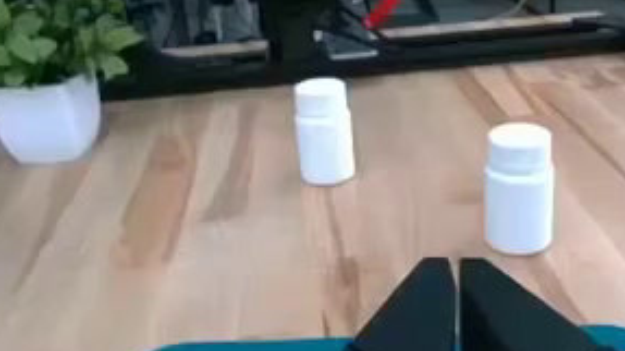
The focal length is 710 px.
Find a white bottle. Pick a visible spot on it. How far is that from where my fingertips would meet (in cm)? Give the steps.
Where the fingertips would meet: at (467, 295), depth ≈ 10.9 cm
White bottle: at (519, 199), depth ≈ 40.6 cm
Forward = object depth − fingertip depth = 40.6 − 10.9 = 29.7 cm
Right of the fingertips ≈ 5.8 cm
Down from the fingertips ≈ -0.4 cm
Straight-line distance = √(forward² + right² + down²) = √(29.7² + 5.8² + (-0.4)²) = 30.3 cm
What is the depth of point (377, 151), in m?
0.561
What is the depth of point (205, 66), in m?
0.724
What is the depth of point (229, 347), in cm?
25.4
